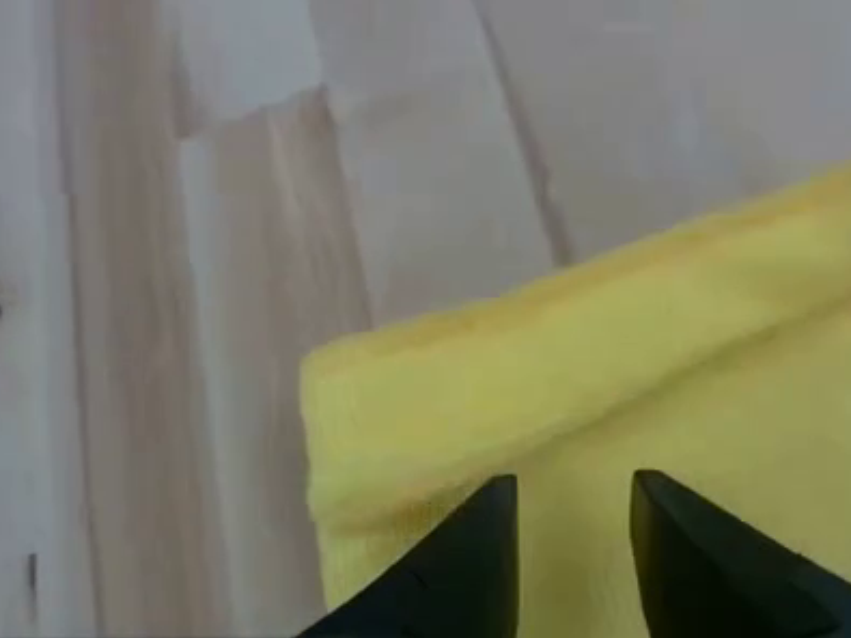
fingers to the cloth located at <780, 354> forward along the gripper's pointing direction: 2.3 cm
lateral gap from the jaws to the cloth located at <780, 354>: 3.9 cm right
